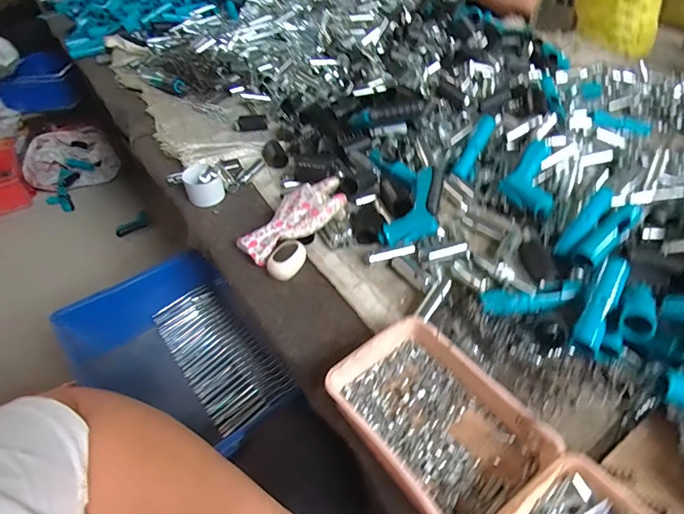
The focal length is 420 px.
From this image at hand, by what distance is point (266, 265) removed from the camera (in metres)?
0.594

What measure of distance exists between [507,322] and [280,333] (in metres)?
0.278

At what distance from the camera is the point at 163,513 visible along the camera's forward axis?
0.983 ft

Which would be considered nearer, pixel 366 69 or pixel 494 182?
pixel 494 182

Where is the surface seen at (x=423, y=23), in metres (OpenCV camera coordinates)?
(0.224, -0.645, 1.159)

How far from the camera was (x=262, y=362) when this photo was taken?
779 millimetres

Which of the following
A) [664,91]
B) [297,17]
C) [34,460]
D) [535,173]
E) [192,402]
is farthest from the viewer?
[297,17]

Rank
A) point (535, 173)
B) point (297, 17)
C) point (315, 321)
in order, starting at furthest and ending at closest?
point (297, 17) → point (535, 173) → point (315, 321)

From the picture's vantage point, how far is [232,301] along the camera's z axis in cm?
86.2

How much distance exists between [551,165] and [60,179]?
202.7cm

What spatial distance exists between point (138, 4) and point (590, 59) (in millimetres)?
1368

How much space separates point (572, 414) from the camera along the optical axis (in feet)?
1.497

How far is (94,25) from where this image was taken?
1.303m

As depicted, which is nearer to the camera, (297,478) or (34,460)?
(34,460)

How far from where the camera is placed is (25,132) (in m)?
1.835

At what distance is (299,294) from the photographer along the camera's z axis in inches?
23.00

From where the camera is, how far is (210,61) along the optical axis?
108.4 cm

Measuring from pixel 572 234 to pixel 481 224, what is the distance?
0.127 metres

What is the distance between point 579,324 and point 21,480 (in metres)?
0.498

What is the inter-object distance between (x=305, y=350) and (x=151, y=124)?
0.750 meters

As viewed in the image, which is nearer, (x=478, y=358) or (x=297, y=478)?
(x=478, y=358)

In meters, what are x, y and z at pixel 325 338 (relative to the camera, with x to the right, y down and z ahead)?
(-0.022, 0.102, 0.532)

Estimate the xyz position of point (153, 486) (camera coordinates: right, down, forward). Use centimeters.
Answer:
(-13.8, 16.8, 30.8)
